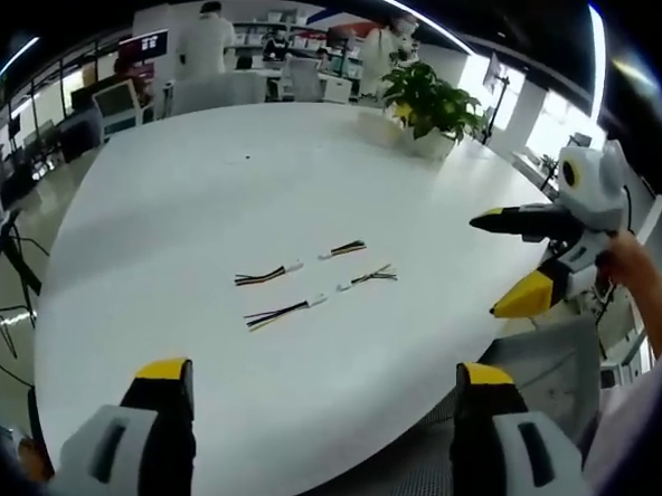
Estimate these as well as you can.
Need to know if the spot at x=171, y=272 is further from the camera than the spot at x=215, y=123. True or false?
False.
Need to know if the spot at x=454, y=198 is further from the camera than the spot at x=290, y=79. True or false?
False.
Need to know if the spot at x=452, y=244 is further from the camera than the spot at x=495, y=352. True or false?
True.
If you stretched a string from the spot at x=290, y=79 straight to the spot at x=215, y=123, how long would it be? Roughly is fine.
237 centimetres.
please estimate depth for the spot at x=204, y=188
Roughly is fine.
40 centimetres.
